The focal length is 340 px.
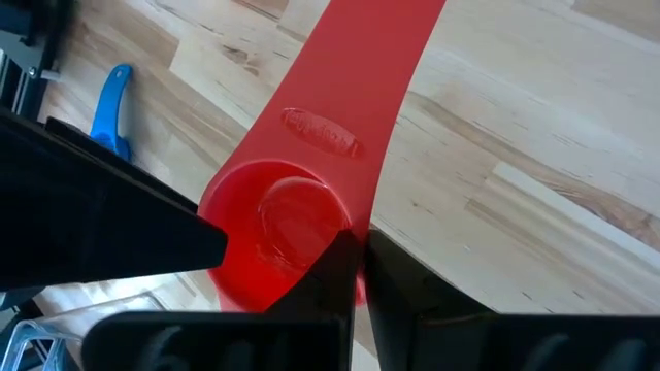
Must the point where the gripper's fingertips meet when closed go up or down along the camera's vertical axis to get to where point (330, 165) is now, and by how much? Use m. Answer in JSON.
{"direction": "up", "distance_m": 0.026}

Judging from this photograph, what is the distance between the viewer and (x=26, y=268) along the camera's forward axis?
0.08 metres

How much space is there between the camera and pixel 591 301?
0.20 m

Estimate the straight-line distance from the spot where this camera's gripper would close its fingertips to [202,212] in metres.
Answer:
0.06

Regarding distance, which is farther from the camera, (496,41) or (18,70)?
(18,70)

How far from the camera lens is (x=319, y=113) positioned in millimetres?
105

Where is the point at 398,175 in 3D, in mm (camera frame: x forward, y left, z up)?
(247, -49, 9)

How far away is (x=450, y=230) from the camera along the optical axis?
234mm

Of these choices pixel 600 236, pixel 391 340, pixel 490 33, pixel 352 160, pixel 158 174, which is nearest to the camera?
pixel 391 340

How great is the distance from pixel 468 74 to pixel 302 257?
174 millimetres

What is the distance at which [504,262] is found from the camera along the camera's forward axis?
220 millimetres

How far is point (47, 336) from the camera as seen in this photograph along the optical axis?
0.30m

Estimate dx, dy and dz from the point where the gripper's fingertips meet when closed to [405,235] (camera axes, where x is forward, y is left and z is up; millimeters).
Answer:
(138, -44, -16)

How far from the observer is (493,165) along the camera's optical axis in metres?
0.22

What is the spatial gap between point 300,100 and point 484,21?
7.01 inches

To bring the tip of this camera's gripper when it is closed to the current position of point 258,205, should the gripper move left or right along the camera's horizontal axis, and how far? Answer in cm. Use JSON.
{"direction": "left", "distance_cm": 3.8}

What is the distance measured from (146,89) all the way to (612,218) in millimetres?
422

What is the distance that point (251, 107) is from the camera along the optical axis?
0.30 meters

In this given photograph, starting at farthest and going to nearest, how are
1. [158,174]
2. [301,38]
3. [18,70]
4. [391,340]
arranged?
[18,70] > [158,174] > [301,38] > [391,340]

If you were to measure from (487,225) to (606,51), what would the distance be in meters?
0.12

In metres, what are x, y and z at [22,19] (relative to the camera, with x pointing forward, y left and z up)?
(0.399, 0.373, 0.204)

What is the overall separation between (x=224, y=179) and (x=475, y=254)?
0.18 meters

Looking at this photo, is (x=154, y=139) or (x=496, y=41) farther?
(x=154, y=139)

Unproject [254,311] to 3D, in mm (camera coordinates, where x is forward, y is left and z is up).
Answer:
(119, 28, -44)

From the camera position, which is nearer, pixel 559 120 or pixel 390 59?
pixel 390 59

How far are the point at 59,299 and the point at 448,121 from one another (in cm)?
54.7

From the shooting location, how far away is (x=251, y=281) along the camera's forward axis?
0.12m
